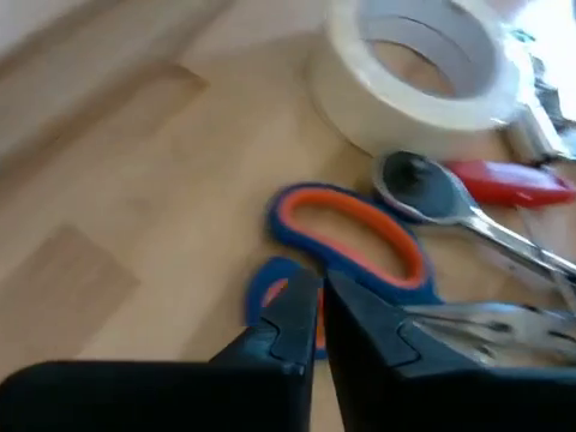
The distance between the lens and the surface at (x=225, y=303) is 17.7 centimeters.
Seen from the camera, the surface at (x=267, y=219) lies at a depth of 19.6 centimeters.
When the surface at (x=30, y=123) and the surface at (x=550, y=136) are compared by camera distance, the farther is the surface at (x=550, y=136).
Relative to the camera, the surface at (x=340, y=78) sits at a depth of 20.4 centimeters.
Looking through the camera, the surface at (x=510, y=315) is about 19.2 centimeters away.
